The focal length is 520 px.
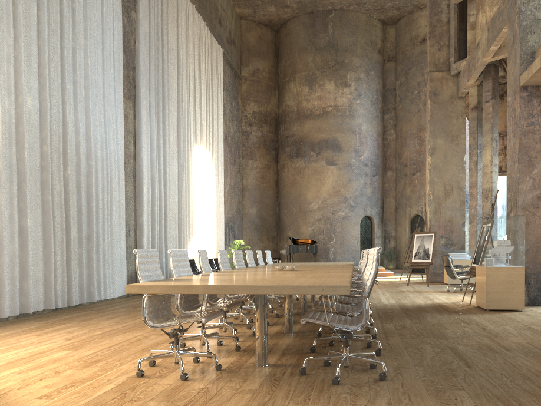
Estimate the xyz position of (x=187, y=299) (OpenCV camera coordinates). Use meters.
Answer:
(-0.82, 0.95, 5.09)

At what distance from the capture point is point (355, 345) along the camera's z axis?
532 cm

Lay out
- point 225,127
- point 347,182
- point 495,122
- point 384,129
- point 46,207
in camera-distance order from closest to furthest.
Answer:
point 46,207, point 495,122, point 225,127, point 347,182, point 384,129

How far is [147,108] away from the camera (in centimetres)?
1295

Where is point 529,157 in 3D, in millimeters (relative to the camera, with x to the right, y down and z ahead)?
(4548, -787, 9205)

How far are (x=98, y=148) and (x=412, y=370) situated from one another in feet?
26.4

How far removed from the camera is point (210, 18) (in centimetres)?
1967

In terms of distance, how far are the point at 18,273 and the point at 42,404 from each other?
16.6 feet

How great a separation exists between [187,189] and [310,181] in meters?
8.84

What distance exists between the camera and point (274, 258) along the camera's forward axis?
21.9 m

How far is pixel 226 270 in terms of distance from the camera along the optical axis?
21.1 feet

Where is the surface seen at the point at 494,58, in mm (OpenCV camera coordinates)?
(5487, -3505, 13183)

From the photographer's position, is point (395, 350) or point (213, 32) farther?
point (213, 32)

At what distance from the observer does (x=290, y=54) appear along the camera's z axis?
80.9 ft

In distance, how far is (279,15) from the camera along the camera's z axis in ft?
79.9

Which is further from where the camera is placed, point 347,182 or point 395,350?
point 347,182

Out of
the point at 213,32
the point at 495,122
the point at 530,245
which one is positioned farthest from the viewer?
the point at 213,32

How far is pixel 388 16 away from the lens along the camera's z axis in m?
24.5

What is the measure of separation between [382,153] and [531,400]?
2200cm

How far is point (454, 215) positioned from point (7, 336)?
13.3 metres

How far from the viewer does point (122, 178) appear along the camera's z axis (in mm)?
11422

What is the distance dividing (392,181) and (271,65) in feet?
26.1

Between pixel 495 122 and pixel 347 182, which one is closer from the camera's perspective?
pixel 495 122
